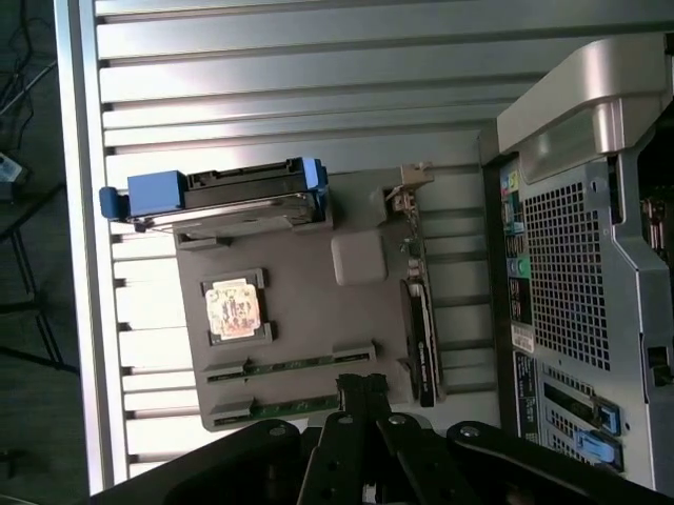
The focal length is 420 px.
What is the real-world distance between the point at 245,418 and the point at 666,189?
1.343 ft

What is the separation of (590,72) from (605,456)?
0.697 ft

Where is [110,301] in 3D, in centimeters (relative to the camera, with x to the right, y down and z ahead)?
(-20.3, 3.9, 37.0)

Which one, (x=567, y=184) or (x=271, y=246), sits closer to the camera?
(x=567, y=184)

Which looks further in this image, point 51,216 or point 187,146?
point 51,216

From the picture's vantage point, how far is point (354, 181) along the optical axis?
367 millimetres

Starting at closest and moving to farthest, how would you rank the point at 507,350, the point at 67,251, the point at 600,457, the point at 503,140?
the point at 600,457, the point at 503,140, the point at 507,350, the point at 67,251

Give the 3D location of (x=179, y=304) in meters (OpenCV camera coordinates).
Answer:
(-0.140, 0.042, 0.370)

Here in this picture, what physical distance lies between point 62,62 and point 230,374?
0.318 m

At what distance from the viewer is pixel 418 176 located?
24.8 centimetres

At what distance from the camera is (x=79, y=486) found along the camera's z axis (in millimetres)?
1195

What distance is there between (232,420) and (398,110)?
0.305m

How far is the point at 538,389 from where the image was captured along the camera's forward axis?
0.355 meters

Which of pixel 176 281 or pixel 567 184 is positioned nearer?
pixel 567 184

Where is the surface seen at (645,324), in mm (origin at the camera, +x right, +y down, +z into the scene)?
(155, 34, 206)

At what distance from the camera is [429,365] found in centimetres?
29.3

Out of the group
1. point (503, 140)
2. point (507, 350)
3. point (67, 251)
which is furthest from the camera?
point (67, 251)

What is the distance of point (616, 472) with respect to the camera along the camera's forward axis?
233 millimetres

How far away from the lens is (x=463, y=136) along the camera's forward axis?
1.224 ft

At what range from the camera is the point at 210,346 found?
0.352 meters

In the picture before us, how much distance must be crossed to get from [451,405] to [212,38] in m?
0.396

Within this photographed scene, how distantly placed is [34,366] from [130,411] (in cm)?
108.6

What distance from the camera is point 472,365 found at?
37.2 cm
